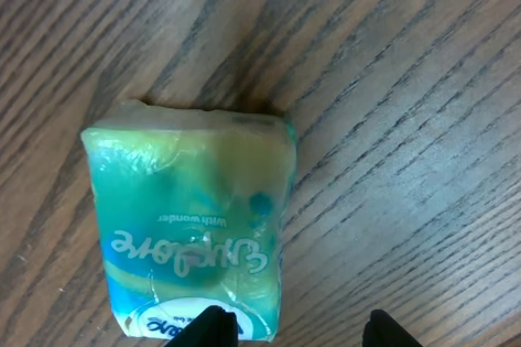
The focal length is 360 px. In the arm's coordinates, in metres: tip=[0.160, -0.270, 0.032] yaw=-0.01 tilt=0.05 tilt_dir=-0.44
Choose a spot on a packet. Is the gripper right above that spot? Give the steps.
Packet: at (192, 232)
Spot straight below the gripper: (289, 239)
Offset right in the image ≈ -0.027 m
Offset up in the image ≈ 0.021 m
Image right, in the arm's axes = (cos(yaw), sin(yaw)) = (cos(-0.01), sin(-0.01)) = (1.000, -0.010)
Image up, in the arm's axes = (-sin(yaw), cos(yaw)) = (0.010, 1.000)
Move = offset right × image right + offset up × image up = -0.027 × (1.000, -0.010) + 0.021 × (0.010, 1.000) = (-0.027, 0.021) m
New position = tip + move = (0.160, -0.270) + (-0.027, 0.021) = (0.133, -0.249) m
Length of the move = √((-0.027)² + 0.021²) = 0.034 m
Lined up (within 0.02 m)? 0.034 ≥ 0.02, so no
